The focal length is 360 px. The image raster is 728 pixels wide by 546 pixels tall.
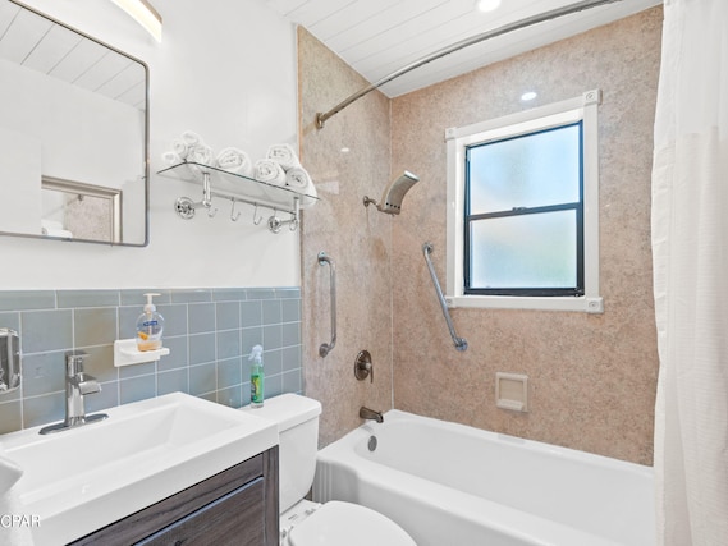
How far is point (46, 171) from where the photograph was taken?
994 millimetres

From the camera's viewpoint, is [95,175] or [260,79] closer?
[95,175]

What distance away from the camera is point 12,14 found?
0.95 metres

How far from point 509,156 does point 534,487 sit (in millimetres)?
1826

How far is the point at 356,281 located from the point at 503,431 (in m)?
1.19

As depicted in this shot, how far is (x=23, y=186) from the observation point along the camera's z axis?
0.95m

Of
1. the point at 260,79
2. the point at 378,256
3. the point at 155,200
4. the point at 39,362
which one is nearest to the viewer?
the point at 39,362

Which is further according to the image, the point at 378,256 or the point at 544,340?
the point at 378,256

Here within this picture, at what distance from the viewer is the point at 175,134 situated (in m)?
1.29

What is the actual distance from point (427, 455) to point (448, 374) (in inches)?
19.2

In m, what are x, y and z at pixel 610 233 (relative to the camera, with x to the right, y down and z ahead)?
(1.21, -0.19, 1.81)

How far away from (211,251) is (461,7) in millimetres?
1545

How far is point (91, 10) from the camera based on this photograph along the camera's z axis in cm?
109

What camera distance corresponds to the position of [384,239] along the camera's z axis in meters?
2.42

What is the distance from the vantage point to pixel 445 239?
2.29 m

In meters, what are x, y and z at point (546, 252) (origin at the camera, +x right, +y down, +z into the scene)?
(1.04, -0.12, 2.09)

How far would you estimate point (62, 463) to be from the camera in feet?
2.94

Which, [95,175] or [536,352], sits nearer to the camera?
[95,175]

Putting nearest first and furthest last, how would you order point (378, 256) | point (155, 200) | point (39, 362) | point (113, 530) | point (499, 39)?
point (113, 530) < point (39, 362) < point (155, 200) < point (499, 39) < point (378, 256)

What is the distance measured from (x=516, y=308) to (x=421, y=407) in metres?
0.88

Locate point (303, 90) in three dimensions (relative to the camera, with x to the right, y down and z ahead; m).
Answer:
(-0.30, -0.91, 1.80)

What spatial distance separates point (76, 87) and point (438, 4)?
1477mm

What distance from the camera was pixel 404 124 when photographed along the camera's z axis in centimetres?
246
